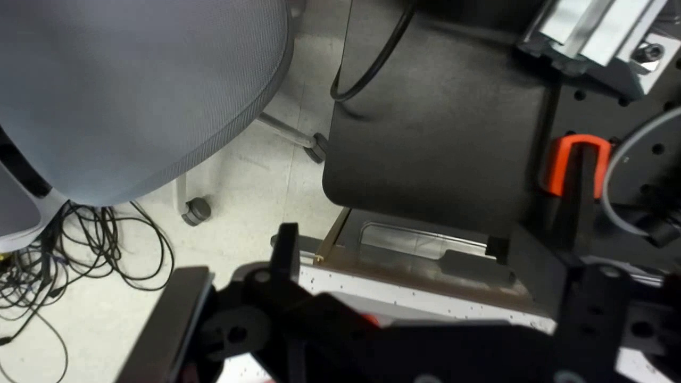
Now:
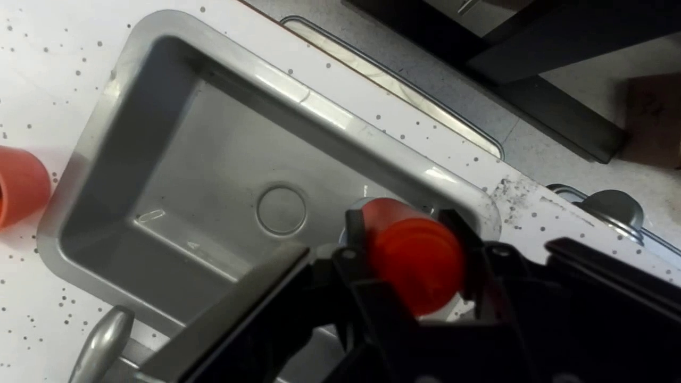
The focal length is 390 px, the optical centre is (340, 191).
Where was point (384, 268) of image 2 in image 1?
moved
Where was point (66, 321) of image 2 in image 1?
out of view
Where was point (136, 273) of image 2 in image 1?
out of view
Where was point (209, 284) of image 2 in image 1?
out of view
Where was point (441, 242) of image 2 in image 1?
moved
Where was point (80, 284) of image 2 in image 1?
out of view
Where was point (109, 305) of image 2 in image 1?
out of view
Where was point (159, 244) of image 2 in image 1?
out of view
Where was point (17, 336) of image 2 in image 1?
out of view
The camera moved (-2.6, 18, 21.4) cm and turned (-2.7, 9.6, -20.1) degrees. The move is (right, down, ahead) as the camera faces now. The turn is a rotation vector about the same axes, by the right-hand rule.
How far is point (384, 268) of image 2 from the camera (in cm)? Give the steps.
Match in image 1: it moved, so can't triangulate
Estimated depth ≈ 13.1 cm
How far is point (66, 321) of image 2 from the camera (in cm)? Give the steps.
Match in image 1: out of view, so can't triangulate
Estimated depth ≈ 26.9 cm
